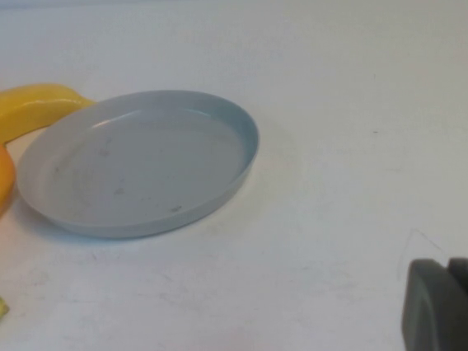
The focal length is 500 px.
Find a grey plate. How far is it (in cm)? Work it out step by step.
Position in the image: (142, 161)
Edges: (17, 186), (258, 144)
Span in pixels = sqrt((258 - 17)^2 + (186 - 144)^2) = 245 px
Actual span ≈ 19.0 cm
Depth = focal length * actual span / span in pixels = 500 * 19.0 / 245 = 38.8 cm
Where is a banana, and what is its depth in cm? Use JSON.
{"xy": [35, 108], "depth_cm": 46.7}
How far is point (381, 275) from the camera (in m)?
0.313
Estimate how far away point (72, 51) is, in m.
0.634
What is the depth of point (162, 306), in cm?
30.3
